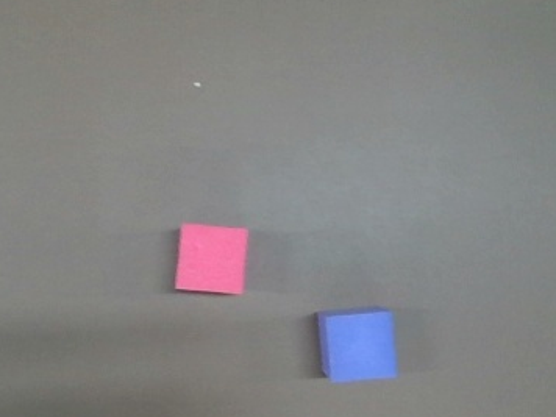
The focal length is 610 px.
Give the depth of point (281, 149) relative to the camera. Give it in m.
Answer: 0.606 metres
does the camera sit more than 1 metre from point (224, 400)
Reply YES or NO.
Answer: NO
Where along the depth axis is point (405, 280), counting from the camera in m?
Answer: 0.604 metres
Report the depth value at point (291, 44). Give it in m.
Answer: 0.615 metres
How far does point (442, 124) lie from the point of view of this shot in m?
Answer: 0.619 metres
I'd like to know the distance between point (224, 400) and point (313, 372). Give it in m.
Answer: 0.092 metres
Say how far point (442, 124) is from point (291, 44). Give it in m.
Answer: 0.169 metres
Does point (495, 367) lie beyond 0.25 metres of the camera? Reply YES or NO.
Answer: YES
